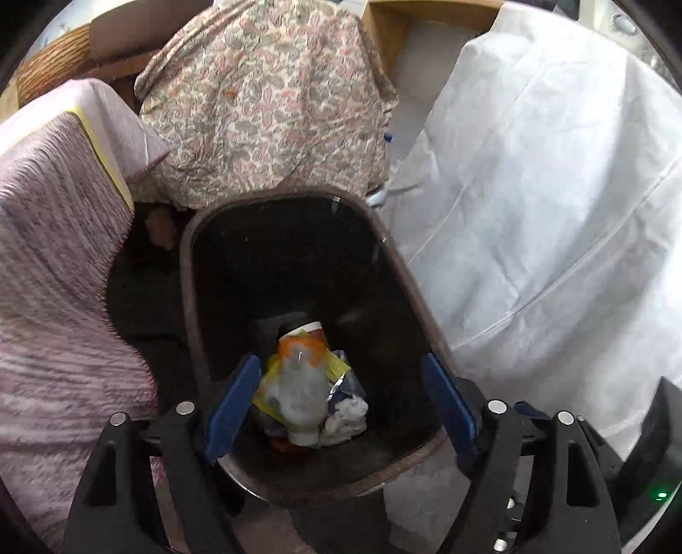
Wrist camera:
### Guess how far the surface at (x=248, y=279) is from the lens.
It's 14.4 inches away.

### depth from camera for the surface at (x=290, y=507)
It's 5.0 inches away.

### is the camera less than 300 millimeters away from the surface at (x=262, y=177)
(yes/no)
no

